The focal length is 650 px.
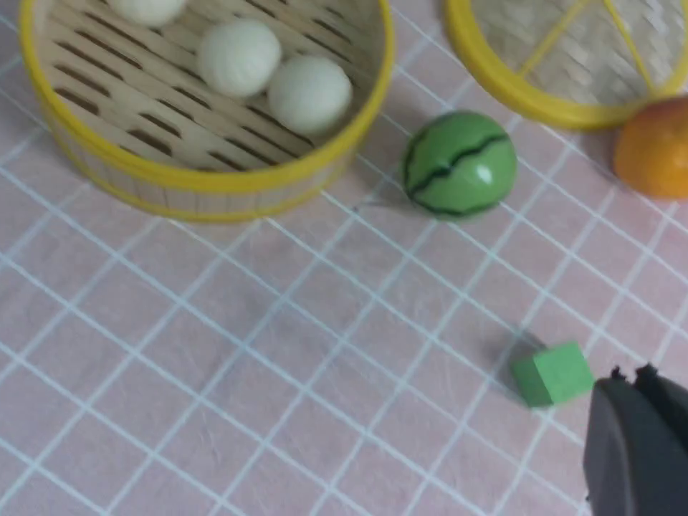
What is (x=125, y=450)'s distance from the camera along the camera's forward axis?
0.378 metres

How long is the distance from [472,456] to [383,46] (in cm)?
26.9

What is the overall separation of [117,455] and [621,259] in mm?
368

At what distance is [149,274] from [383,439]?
0.181m

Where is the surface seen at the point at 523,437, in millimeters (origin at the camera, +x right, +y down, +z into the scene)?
(118, 118, 422)

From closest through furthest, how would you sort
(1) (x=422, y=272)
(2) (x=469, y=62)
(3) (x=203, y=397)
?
1. (3) (x=203, y=397)
2. (1) (x=422, y=272)
3. (2) (x=469, y=62)

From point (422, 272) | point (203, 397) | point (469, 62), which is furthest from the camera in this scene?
point (469, 62)

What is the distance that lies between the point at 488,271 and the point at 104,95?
278 mm

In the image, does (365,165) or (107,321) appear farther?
(365,165)

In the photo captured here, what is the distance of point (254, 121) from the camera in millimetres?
423

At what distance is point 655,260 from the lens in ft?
1.582

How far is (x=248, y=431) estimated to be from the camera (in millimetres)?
393

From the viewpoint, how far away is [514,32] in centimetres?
49.6

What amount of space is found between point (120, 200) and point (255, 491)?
0.201 metres

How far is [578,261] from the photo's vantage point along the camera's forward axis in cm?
47.1

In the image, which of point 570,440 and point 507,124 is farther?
point 507,124

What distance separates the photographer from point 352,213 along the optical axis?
1.476ft

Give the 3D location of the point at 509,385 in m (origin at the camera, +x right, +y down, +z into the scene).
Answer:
(0.111, 0.085, 0.432)

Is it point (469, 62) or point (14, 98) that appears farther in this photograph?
point (469, 62)

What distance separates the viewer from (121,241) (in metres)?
0.416

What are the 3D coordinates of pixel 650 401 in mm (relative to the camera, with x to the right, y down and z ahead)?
(51, 24, 108)

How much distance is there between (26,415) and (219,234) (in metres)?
0.154

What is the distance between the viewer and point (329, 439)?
400 mm
